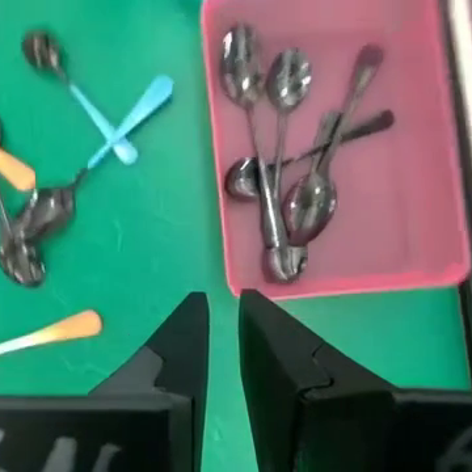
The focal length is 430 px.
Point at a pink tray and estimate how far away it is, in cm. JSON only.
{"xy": [391, 247], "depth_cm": 38.7}
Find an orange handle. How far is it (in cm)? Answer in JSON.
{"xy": [9, 165], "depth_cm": 41.3}
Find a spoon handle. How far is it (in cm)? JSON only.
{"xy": [80, 327], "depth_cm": 40.6}
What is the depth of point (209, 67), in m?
0.404
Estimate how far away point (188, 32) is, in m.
0.415
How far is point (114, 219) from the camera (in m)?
0.412
